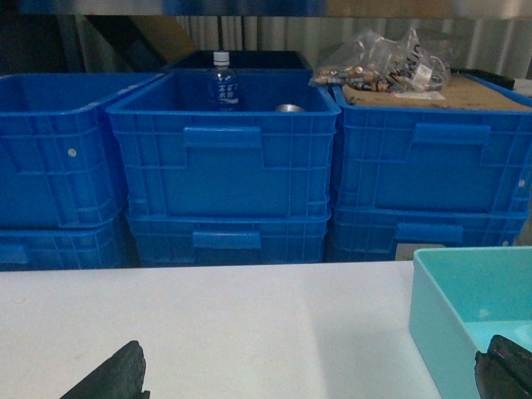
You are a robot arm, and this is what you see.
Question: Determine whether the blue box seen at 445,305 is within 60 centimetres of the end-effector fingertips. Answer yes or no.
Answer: yes

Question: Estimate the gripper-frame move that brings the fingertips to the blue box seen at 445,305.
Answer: 13.7 centimetres to the right / 15.3 centimetres down / 21.3 centimetres forward

